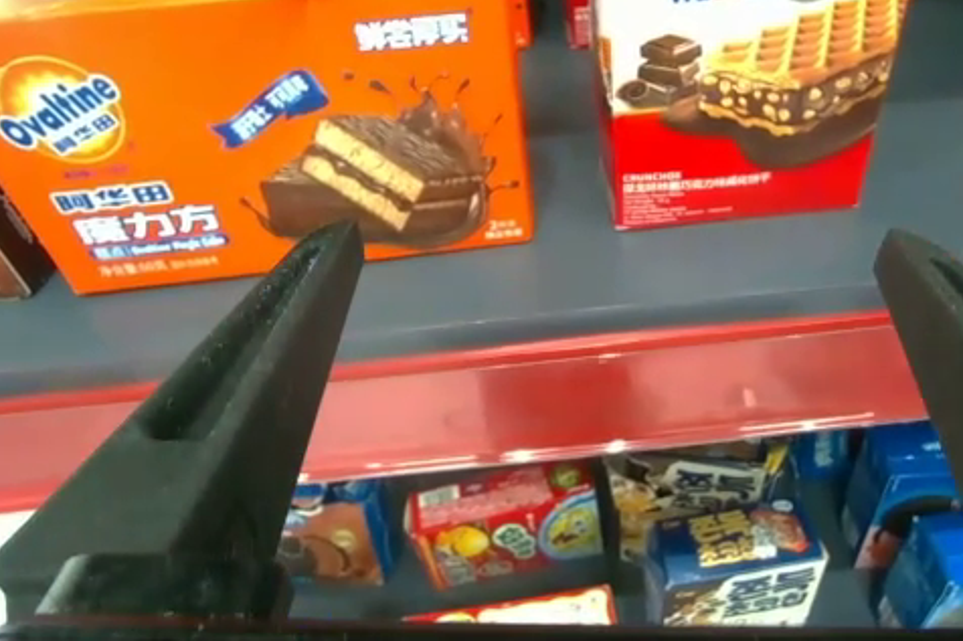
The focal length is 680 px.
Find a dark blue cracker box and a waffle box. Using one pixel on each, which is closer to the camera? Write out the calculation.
Dark blue cracker box: pixel (735, 561), depth ~ 41.0 cm
Waffle box: pixel (753, 1), depth ~ 20.7 cm
Depths: 20.7 < 41.0
Closer: waffle box
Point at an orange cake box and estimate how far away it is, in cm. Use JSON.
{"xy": [205, 112], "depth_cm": 21.0}
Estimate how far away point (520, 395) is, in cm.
21.4
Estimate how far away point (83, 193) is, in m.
0.224
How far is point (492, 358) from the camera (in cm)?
21.1
